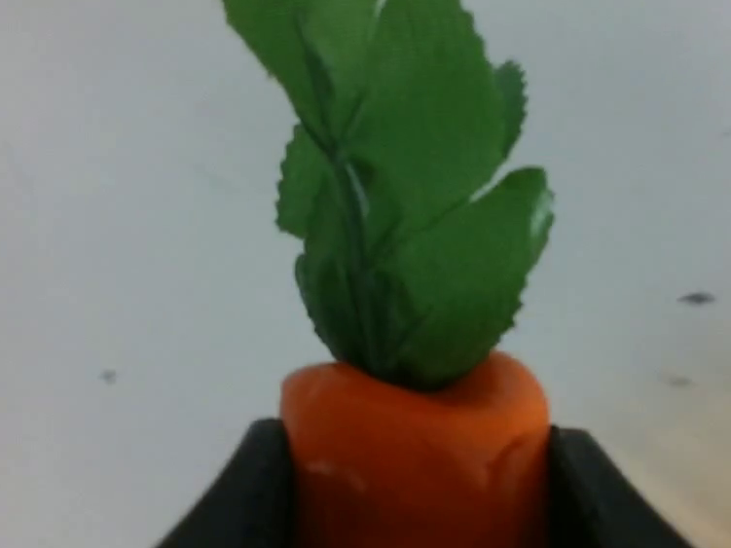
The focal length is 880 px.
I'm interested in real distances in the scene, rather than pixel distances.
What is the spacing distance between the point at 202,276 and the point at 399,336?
0.128 m

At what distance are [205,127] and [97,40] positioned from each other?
3.6cm

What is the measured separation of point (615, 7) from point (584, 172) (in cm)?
4.6

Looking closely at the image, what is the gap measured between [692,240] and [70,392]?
0.163m

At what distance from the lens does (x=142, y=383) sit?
0.221 metres

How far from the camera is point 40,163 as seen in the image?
228 millimetres

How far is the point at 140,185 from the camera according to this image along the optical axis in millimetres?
227

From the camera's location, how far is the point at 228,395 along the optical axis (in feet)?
0.727

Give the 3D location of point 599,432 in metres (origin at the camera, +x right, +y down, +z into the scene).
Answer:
(0.059, 0.040, 0.222)

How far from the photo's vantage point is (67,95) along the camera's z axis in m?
0.230

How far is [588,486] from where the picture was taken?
9.6cm

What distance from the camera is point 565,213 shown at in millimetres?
227

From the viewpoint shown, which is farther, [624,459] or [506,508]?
[624,459]

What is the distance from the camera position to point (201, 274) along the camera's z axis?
225 mm

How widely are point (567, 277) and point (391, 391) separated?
0.132 m

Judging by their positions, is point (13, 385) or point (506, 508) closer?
point (506, 508)

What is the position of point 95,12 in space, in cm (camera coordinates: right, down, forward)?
(-7.0, -6.8, 23.2)

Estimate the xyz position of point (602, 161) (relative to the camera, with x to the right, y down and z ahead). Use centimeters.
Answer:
(6.2, -3.0, 22.8)

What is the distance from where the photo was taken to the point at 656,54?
0.758ft
